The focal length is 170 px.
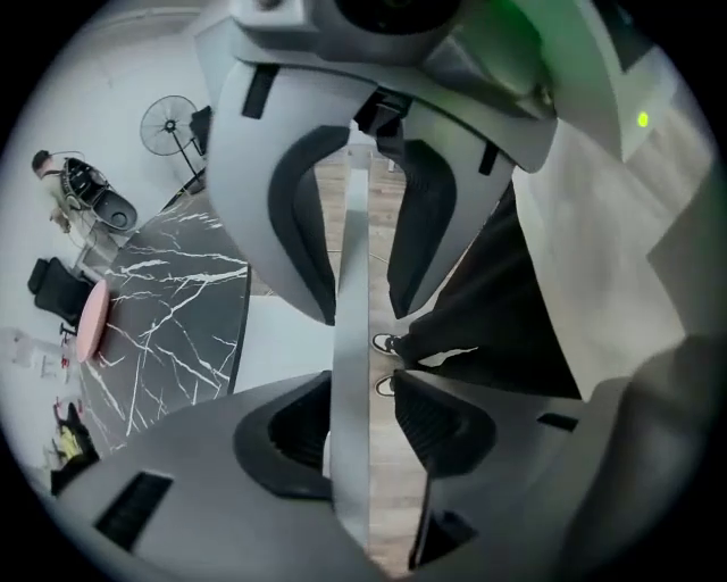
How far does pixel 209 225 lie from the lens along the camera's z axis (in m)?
0.29

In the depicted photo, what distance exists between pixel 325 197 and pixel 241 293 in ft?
4.87

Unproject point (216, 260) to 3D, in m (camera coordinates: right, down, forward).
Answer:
(-0.264, -0.051, 0.247)

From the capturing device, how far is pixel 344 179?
1.59 m

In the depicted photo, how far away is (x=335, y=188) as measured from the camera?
1.50 m

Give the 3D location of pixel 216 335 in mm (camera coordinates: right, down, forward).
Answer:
(-209, 66, 193)

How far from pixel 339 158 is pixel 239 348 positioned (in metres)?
2.39

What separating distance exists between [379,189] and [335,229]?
26.74 inches

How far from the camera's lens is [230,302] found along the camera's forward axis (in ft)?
0.71

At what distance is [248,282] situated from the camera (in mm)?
238

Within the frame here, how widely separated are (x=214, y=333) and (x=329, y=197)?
1.53 metres

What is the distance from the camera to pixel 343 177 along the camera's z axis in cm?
160.5

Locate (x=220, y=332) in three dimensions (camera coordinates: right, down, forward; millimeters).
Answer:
(-202, 61, 196)

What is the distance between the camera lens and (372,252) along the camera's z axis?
1154mm

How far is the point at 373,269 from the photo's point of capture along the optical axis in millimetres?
1106

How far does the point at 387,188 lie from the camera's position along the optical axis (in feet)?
5.00
